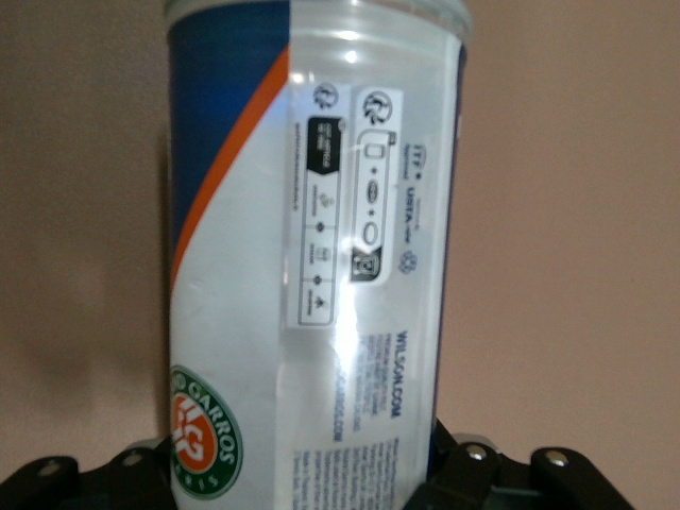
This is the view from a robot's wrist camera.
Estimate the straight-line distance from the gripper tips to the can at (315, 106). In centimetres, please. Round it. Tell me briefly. Roughly 12 centimetres.
